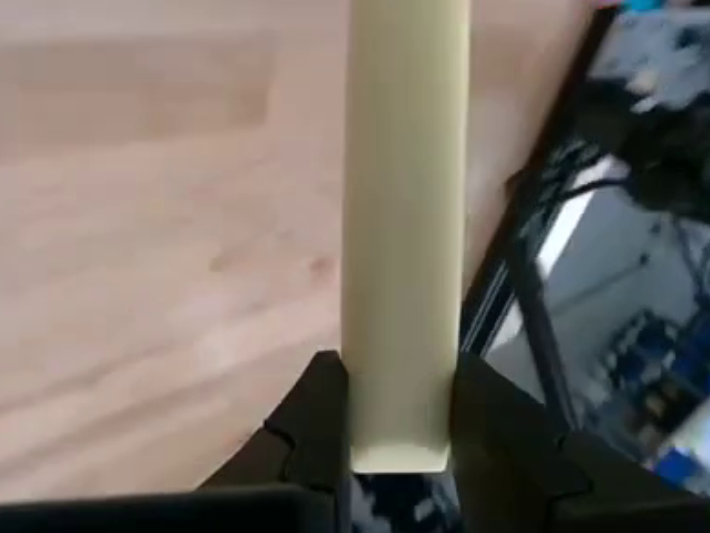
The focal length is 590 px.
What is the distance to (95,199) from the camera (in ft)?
0.86

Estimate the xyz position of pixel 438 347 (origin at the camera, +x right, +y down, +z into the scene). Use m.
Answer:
(0.013, 0.013, 0.094)

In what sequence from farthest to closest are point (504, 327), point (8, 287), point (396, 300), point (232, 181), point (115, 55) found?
point (504, 327) > point (232, 181) > point (8, 287) > point (115, 55) > point (396, 300)

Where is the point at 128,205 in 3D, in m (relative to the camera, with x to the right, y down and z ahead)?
(-0.107, -0.029, 0.276)

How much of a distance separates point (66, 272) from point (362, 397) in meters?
0.23

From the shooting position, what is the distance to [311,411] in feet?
0.26

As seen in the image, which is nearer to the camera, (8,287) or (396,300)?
(396,300)

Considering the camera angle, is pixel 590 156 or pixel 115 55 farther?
pixel 590 156

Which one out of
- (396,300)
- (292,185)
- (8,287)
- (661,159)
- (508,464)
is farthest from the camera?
(661,159)

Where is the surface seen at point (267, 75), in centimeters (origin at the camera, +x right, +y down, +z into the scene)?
(-4.2, -9.2, 28.4)

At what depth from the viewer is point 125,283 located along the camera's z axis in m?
0.30

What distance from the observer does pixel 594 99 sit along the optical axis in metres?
0.48

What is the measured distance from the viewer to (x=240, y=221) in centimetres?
33.1

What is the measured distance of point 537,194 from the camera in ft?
1.71

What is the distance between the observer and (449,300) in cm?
9.4

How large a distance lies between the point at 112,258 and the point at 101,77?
9.2 cm

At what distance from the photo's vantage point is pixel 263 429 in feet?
0.24

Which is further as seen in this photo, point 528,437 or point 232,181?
point 232,181

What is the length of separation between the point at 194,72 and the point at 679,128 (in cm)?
37.1

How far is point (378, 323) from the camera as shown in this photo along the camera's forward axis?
0.09m

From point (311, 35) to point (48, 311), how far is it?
0.605ft

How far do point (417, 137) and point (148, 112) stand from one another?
0.20 metres

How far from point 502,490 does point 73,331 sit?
0.919ft
